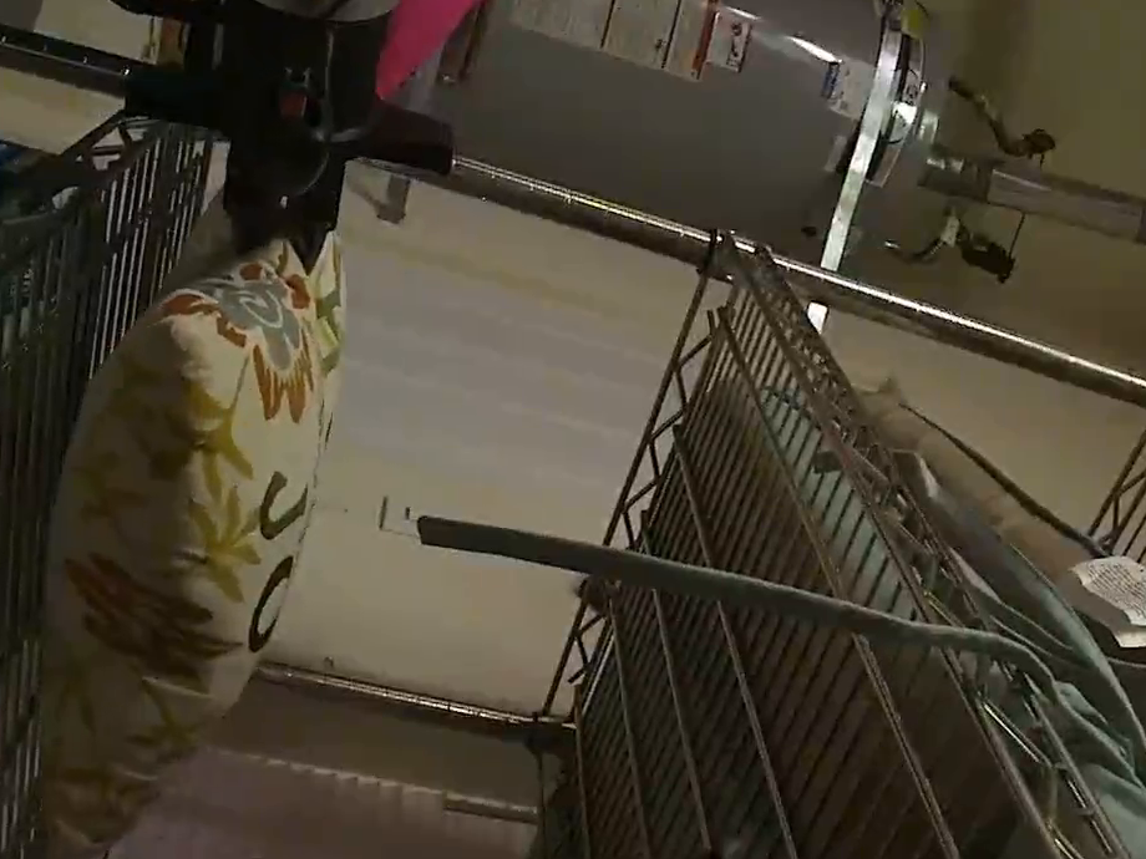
| width of the cushion in scene | 105 mm. |
